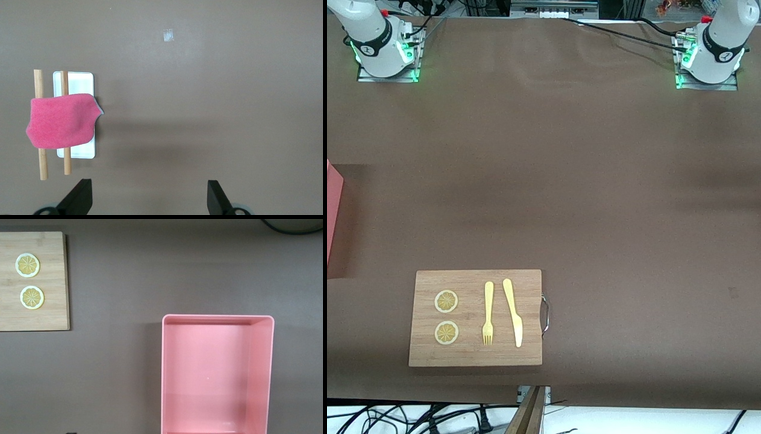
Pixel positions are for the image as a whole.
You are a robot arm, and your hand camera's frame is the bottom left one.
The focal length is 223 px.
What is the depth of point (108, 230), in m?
0.552
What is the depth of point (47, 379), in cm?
59.6
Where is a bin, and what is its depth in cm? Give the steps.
Location: (216, 386)
Endpoints: (161, 384), (269, 386)
Span in pixels = √((269 - 161)² + (386 - 384)²) = 108 px
Physical span ≈ 26.0 cm
Distance from the camera = focal length · physical span / span in pixels = 223 · 26.0 / 108 = 53.7 cm
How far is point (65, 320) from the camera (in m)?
0.566
